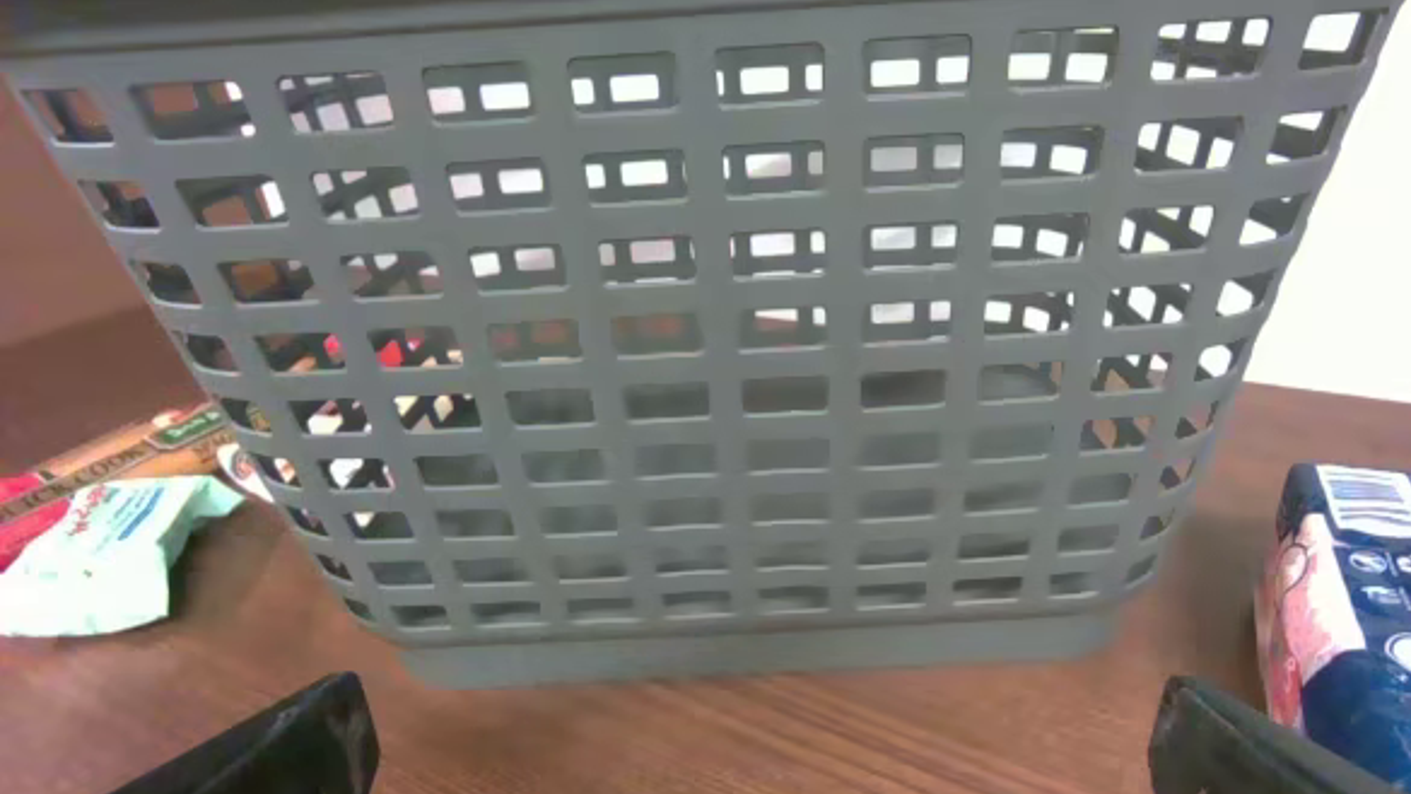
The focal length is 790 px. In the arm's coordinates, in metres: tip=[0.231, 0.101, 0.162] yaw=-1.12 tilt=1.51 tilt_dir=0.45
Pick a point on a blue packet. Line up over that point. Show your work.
Blue packet: pixel (1397, 626)
Going straight down, the gripper lands: below the picture
Gap right in the picture: about 0.191 m
Gap up in the picture: about 0.117 m
Picture right, in the arm's axes = (cos(yaw), sin(yaw)) = (cos(-1.12), sin(-1.12)) = (0.436, -0.900)
Picture up, in the arm's axes = (-sin(yaw), cos(yaw)) = (0.900, 0.436)
Move = gap right * picture right + gap up * picture up = 0.191 * (0.436, -0.900) + 0.117 * (0.900, 0.436) = (0.189, -0.121) m
New position = tip + move = (0.231, 0.101) + (0.189, -0.121) = (0.420, -0.020) m
Length of the move = sqrt(0.189^2 + (-0.121)^2) = 0.224 m
Lined up to begin with (within 0.02 m)? 0.224 >= 0.02, so no
